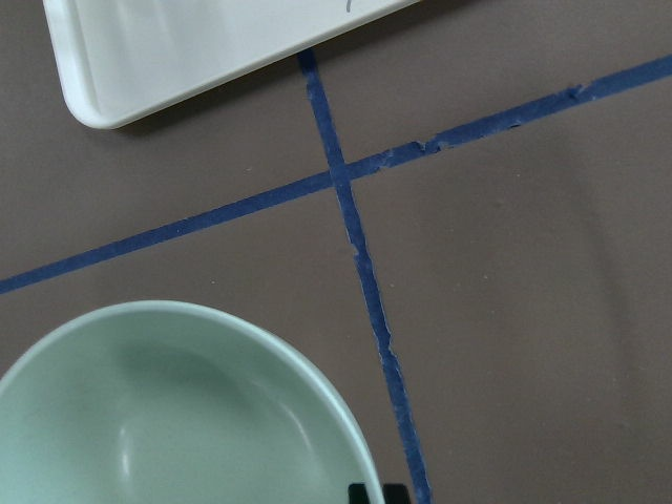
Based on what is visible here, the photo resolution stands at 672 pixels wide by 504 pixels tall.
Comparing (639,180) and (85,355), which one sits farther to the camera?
(639,180)

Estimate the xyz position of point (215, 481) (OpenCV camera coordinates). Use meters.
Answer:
(-0.048, 0.090, 0.190)

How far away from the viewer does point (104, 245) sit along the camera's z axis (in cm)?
33.8

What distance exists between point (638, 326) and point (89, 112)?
0.353 m

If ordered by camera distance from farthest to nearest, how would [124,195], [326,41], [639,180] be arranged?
1. [124,195]
2. [326,41]
3. [639,180]

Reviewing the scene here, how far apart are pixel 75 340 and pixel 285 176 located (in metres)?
0.154

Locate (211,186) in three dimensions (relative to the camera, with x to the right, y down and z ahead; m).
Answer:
(-0.081, -0.041, 0.312)

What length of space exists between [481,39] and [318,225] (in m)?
0.136

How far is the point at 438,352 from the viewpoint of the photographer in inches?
10.73

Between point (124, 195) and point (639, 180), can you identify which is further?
point (124, 195)

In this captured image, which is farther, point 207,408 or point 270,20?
point 270,20

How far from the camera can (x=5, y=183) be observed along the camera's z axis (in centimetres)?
36.5

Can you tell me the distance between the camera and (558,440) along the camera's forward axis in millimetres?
255

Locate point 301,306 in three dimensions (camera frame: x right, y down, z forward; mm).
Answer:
(-22, 34, 296)

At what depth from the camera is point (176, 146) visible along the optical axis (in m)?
0.319

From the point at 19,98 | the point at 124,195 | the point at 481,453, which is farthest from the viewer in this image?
the point at 19,98

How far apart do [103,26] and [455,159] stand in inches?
10.07

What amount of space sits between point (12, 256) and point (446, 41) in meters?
0.342

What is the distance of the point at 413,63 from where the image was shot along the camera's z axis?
0.273 meters

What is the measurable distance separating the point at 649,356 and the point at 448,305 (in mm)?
101

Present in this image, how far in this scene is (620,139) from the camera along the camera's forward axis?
0.244 metres

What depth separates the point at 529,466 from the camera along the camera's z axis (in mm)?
260

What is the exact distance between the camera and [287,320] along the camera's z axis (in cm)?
29.9
